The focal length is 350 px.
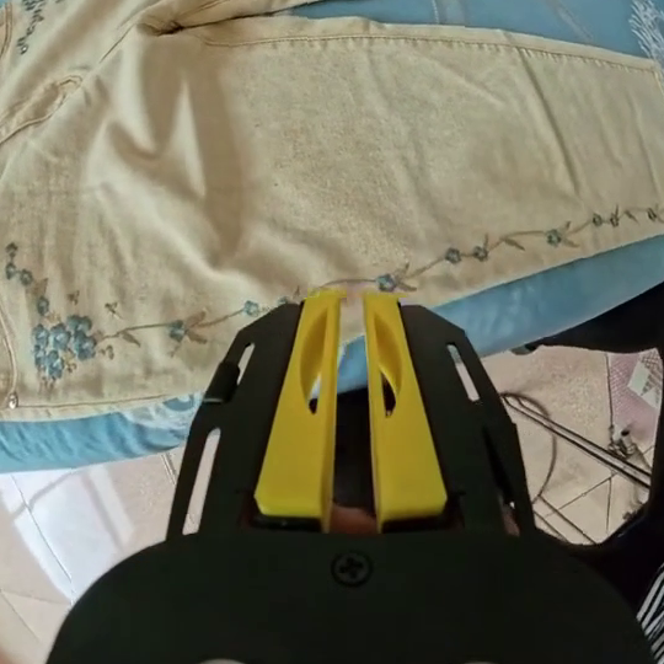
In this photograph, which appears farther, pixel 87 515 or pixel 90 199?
pixel 87 515

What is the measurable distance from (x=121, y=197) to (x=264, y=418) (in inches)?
9.47

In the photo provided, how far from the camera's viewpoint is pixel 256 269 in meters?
0.240

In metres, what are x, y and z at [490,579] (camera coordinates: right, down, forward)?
(0.025, 0.042, 0.046)

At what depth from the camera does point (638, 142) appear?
0.846ft

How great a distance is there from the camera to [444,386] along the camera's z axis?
0.085 m

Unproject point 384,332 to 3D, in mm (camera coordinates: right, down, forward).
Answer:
(16, 0, 105)

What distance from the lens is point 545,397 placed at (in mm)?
910

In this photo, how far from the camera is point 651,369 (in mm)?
895

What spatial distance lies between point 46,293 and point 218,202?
161 mm

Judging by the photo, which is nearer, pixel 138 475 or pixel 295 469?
pixel 295 469

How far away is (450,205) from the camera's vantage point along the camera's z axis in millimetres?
250

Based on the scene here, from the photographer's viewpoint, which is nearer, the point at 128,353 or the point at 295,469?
the point at 295,469

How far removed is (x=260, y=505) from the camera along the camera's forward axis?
65 mm

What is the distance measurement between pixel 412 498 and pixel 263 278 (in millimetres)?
200

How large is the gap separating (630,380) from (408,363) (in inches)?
50.60

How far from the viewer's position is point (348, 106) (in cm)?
24.4

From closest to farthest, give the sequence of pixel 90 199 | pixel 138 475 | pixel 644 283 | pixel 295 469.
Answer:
pixel 295 469
pixel 90 199
pixel 644 283
pixel 138 475

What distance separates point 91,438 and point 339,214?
0.914 feet

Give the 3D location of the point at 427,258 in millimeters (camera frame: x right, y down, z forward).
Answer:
(71, -54, 249)

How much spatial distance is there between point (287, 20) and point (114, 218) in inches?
9.04

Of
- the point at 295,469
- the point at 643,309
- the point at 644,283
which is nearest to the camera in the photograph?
the point at 295,469

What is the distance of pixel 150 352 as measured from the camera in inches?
9.22
